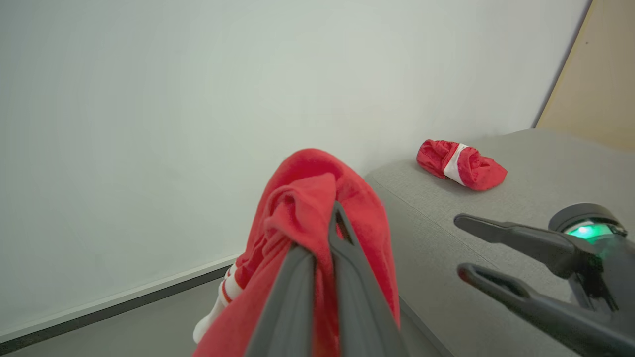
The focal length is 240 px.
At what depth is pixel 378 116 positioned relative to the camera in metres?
0.751

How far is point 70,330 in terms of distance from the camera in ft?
1.849

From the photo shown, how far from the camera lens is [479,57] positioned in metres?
0.852

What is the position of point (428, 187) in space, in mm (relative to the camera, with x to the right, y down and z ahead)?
(261, -4, 574)

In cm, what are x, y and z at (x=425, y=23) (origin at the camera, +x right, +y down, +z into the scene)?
(30.2, -46.8, 66.8)

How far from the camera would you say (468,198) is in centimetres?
52.6

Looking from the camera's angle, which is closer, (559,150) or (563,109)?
(559,150)

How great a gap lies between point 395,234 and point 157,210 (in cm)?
55.5

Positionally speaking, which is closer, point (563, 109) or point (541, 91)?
point (563, 109)

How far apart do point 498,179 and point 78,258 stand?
96.7 cm

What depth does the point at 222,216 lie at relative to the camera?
2.125 feet

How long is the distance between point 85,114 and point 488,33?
1.153 m

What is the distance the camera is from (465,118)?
3.256 feet

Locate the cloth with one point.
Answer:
(303,198)

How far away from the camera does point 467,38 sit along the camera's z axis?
772 mm

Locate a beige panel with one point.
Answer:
(595, 74)

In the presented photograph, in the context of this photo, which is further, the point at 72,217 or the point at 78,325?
the point at 78,325

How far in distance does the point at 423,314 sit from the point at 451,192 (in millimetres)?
286

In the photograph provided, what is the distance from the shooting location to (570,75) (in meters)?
1.072
